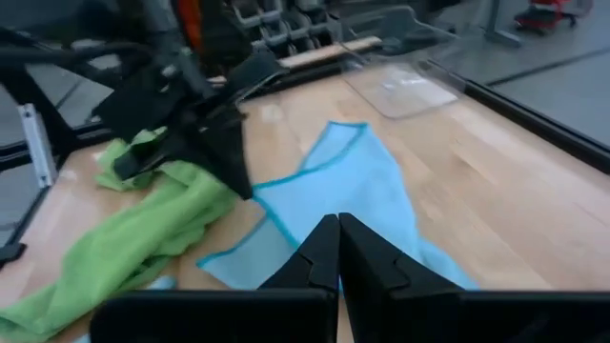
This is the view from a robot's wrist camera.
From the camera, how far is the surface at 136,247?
32.5 cm.
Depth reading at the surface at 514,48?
255.2 cm.
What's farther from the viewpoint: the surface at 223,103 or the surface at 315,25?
The surface at 315,25.
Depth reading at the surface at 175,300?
3.5 cm.
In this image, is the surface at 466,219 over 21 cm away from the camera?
Yep.
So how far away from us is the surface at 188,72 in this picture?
25.2 cm.
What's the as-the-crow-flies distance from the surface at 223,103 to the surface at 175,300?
24.9 cm.
